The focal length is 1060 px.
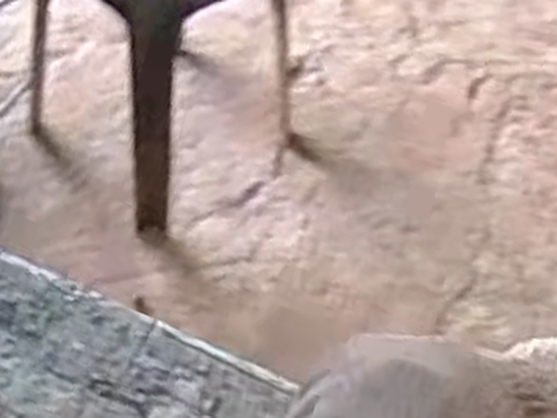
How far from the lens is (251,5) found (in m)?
1.842

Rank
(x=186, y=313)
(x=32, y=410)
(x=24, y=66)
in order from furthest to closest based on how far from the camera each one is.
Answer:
(x=24, y=66) > (x=186, y=313) > (x=32, y=410)

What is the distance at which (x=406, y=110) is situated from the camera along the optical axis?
179.7 centimetres

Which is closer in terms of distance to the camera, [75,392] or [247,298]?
[75,392]

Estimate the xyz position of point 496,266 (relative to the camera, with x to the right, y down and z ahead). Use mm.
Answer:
(321, 84, 1597)

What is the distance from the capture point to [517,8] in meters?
1.946

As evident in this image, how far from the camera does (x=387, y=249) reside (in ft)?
5.234

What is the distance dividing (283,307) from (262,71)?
20.03 inches

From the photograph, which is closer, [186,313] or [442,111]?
[186,313]

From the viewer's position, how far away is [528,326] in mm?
1554

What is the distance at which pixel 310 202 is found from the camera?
1631 millimetres

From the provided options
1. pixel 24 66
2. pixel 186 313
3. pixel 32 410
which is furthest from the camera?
pixel 24 66

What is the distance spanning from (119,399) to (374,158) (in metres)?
1.334

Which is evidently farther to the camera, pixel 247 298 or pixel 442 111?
pixel 442 111

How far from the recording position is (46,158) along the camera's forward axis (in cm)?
167.4

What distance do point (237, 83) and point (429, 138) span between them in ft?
1.157

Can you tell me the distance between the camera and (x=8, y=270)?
0.466 meters

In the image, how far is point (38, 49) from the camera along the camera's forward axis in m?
1.705

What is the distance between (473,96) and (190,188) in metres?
0.526

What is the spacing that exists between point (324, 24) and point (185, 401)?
61.04 inches

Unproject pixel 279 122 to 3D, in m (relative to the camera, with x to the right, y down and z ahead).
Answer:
(0.001, -0.138, 1.698)

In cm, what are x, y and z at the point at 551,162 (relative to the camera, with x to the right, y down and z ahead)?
(43.5, -7.6, 172.9)

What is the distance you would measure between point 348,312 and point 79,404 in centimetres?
111.7
